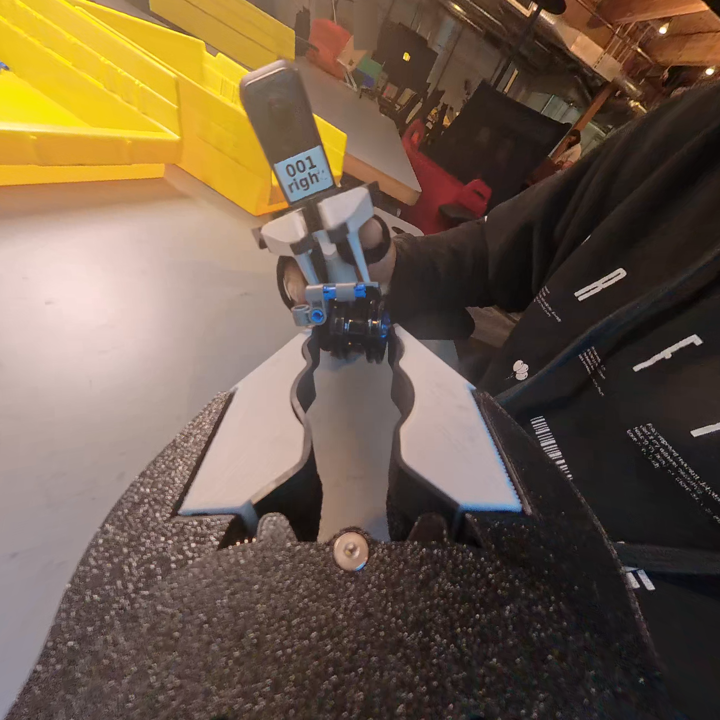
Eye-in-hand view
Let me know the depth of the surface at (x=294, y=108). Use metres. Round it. 0.21 metres
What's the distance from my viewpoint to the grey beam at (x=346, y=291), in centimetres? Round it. 12 centimetres
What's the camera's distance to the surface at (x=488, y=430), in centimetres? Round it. 8 centimetres
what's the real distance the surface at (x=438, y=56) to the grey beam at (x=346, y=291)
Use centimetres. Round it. 615 centimetres
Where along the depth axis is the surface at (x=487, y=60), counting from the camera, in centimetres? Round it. 436 centimetres
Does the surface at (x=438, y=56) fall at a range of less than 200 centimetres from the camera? no
